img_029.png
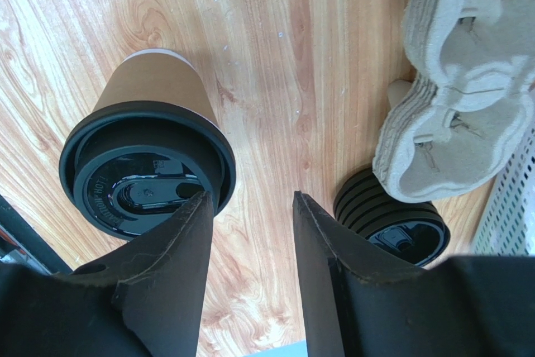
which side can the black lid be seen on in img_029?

left

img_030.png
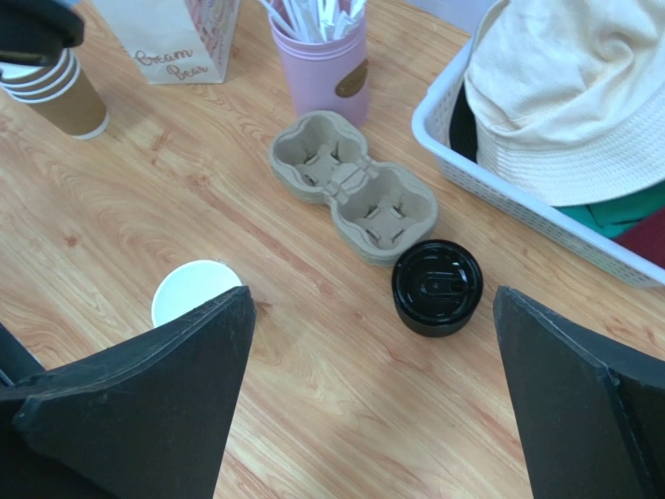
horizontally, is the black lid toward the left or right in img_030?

right

